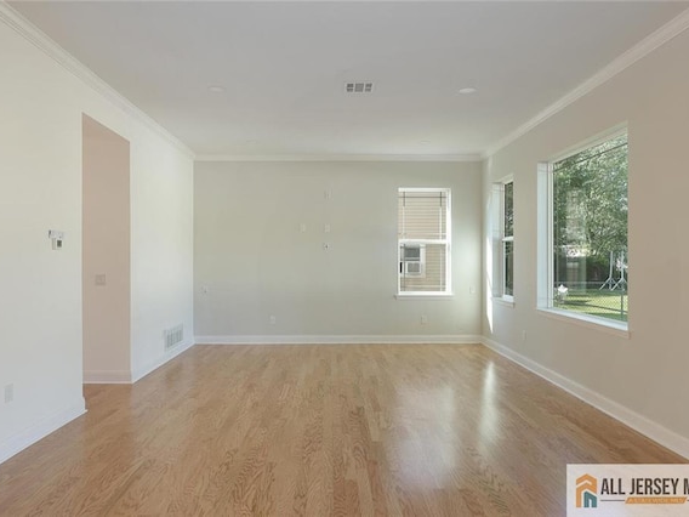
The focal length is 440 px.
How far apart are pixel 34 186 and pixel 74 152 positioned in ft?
2.03

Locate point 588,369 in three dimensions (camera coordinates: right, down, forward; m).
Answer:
(2.11, 0.96, 3.90)

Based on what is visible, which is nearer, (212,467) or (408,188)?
(212,467)

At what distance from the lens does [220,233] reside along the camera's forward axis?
21.5 ft

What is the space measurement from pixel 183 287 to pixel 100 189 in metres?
2.00

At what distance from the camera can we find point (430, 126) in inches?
202

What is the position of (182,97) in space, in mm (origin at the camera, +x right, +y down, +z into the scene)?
(-1528, -1515, 4147)

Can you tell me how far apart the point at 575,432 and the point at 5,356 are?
3840mm

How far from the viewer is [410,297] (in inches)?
262

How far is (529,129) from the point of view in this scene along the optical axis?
5018mm

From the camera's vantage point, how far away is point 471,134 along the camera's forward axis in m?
5.47

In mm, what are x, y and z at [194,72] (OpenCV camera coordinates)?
(-1218, -1512, 3576)

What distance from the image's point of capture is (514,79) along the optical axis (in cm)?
378

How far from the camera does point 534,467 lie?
2658 mm

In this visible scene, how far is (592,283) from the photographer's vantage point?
4077 mm

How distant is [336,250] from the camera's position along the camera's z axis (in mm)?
6628

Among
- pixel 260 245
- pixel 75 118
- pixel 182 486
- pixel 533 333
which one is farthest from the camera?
pixel 260 245

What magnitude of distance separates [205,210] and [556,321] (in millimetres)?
4858

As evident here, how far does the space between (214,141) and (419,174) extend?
2.98 m

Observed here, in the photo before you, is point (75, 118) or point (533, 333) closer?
point (75, 118)

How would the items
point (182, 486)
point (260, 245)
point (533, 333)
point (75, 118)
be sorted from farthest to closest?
point (260, 245), point (533, 333), point (75, 118), point (182, 486)

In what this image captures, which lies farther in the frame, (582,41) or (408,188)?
(408,188)

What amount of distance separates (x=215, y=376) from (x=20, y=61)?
3.24 meters
